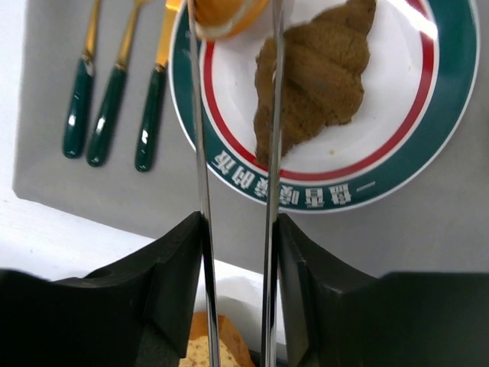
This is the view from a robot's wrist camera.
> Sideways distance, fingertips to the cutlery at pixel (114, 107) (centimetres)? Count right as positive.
-10.7
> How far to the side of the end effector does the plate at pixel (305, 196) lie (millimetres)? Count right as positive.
+44
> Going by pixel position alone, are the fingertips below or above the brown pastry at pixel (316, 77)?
below
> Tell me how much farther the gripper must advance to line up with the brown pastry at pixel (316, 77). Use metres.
0.074
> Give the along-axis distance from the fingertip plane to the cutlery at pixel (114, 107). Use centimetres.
12.2
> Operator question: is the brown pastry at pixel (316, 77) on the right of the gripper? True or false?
true
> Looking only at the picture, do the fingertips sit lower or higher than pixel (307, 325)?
higher
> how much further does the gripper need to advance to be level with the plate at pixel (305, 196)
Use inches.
2.0
